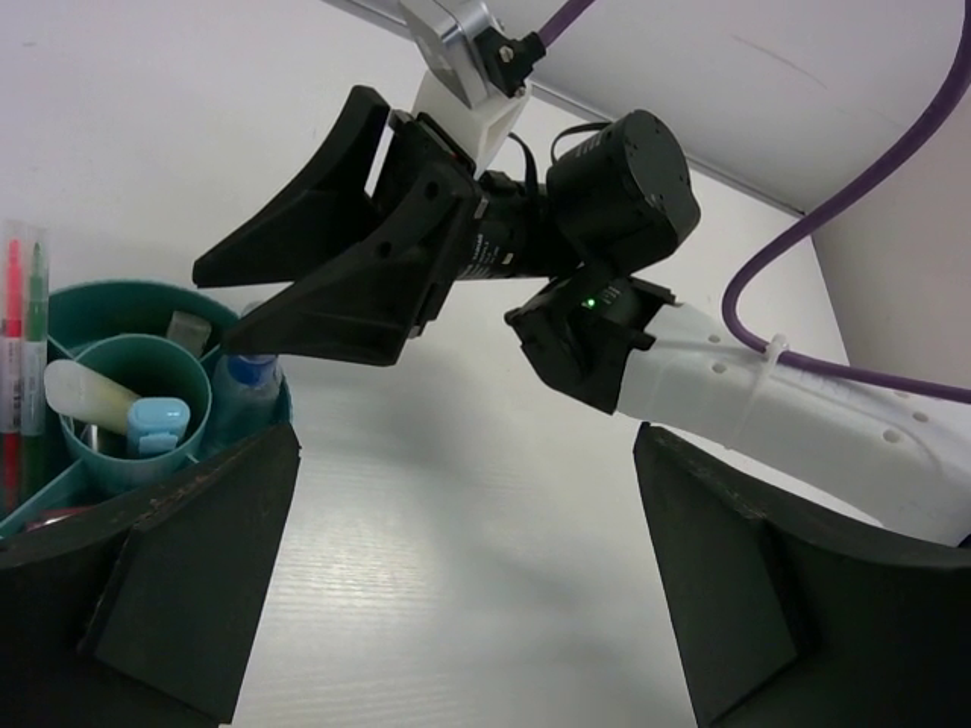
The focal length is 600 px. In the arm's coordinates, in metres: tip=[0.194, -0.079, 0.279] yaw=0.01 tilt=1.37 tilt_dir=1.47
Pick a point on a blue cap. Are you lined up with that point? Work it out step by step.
Blue cap: at (157, 417)
Where the gripper would land if lowered straight down: (258, 575)
Gap right in the image ≈ -0.073 m
Gap up in the image ≈ 0.048 m
Image right, in the arm's axes = (cos(yaw), sin(yaw)) = (cos(0.01), sin(0.01)) = (1.000, 0.010)
Image up, in the arm's axes = (-sin(yaw), cos(yaw)) = (-0.010, 1.000)
Move = gap right × image right + gap up × image up = -0.073 × (1.000, 0.010) + 0.048 × (-0.010, 1.000) = (-0.073, 0.047) m
Goal = tip + move = (0.194, -0.079) + (-0.073, 0.047) = (0.121, -0.032) m
Length of the move = √((-0.073)² + 0.047²) = 0.087 m
Lined up (within 0.02 m)? 0.087 ≥ 0.02, so no
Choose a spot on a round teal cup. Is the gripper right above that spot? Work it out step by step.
Round teal cup: at (149, 364)
Where the gripper would land if lowered straight down: (258, 575)
Gap right in the image ≈ -0.083 m
Gap up in the image ≈ 0.084 m
Image right, in the arm's axes = (cos(yaw), sin(yaw)) = (cos(0.01), sin(0.01)) = (1.000, 0.010)
Image up, in the arm's axes = (-sin(yaw), cos(yaw)) = (-0.010, 1.000)
Move = gap right × image right + gap up × image up = -0.083 × (1.000, 0.010) + 0.084 × (-0.010, 1.000) = (-0.084, 0.083) m
Goal = tip + move = (0.194, -0.079) + (-0.084, 0.083) = (0.110, 0.004) m
Length of the move = √((-0.084)² + 0.083²) = 0.118 m
Lined up (within 0.02 m)? 0.118 ≥ 0.02, so no
